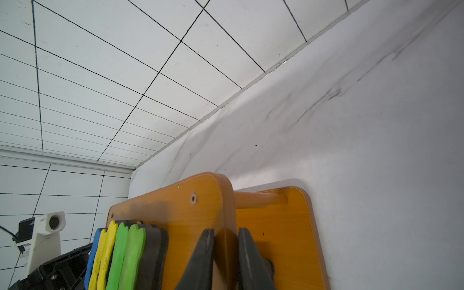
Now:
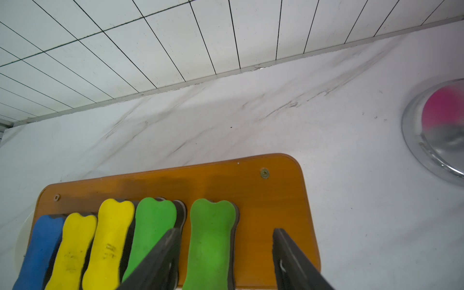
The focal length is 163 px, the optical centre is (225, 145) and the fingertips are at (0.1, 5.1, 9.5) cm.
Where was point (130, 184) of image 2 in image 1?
[132, 207]
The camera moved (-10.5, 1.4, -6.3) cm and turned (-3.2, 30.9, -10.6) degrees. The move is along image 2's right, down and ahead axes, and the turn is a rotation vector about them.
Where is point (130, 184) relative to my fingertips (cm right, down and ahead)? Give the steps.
In image 1: (132, 207)
Lens distortion: small
Corrected for the turn = (132, 207) rotated by (3.2, -30.9, 10.6) degrees = (-80, 197)
Disparity in x = -80 - 130 = -210 px
Pixels from centre = -80 - 225 = -305 px
Depth = (focal length * move right - pixels from centre * move ahead) / disparity = (163 * (-10.5) - (-305) * (-6.3)) / (-210) = (-1711.5 - 1921.5) / (-210) = -3633 / (-210) = 17.3 cm
Right of the camera ≈ -10.1 cm
Down from the camera ≈ 3.9 cm
Offset = (right, down, depth) - fingertips = (-10.1, 3.9, 17.3) - (0.1, 5.1, 9.5) = (-10.2, -1.2, 7.8) cm
Between the fingers? no
